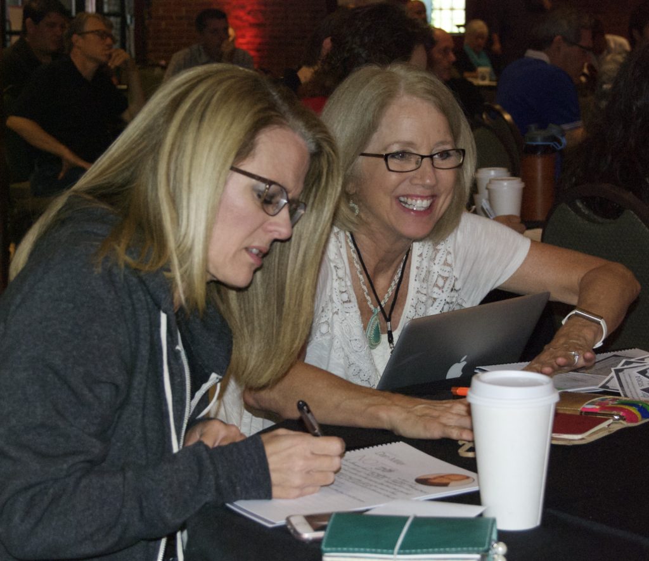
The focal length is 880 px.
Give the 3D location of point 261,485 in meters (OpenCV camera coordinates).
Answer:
(-0.08, 0.27, 1.18)

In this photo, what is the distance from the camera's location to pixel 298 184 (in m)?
1.42

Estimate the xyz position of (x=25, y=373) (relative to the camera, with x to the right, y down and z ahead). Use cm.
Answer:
(-37, 11, 108)

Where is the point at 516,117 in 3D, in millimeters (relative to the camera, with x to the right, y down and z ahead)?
(1142, -967, 5254)

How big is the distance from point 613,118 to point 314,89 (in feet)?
4.24

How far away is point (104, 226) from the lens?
4.10ft

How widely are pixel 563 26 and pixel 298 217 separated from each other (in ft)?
14.7

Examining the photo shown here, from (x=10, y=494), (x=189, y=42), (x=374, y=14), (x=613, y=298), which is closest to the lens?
(x=10, y=494)

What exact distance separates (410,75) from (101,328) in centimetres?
119

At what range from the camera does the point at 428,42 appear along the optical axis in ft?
11.5

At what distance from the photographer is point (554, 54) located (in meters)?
5.47

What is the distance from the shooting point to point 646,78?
8.77 ft

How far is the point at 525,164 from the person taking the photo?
3424 millimetres

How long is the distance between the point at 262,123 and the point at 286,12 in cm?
1112

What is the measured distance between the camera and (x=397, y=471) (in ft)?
4.20

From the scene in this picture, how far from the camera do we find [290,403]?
1.72 m

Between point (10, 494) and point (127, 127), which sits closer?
point (10, 494)

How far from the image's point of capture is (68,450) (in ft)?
3.63

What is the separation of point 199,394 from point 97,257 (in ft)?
1.35

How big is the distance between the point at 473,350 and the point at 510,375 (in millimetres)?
718

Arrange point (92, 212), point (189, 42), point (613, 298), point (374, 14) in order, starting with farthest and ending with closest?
point (189, 42)
point (374, 14)
point (613, 298)
point (92, 212)

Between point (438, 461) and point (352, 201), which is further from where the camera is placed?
point (352, 201)

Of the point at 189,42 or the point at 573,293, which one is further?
the point at 189,42
